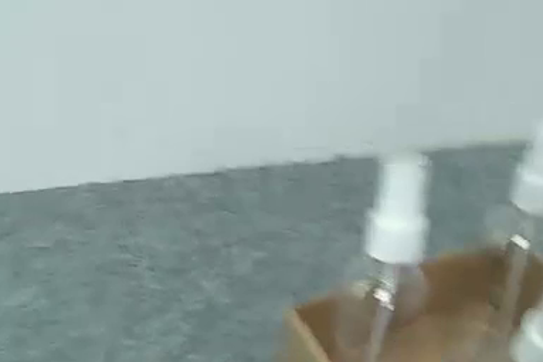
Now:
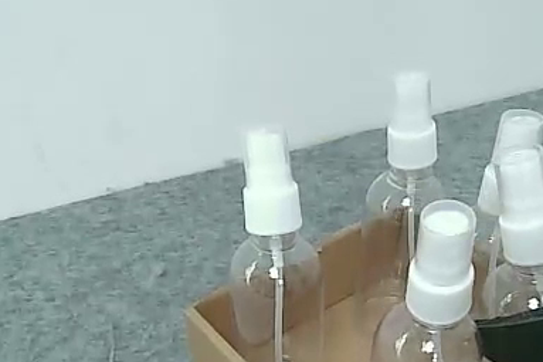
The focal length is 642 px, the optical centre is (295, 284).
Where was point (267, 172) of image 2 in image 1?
[397, 204]
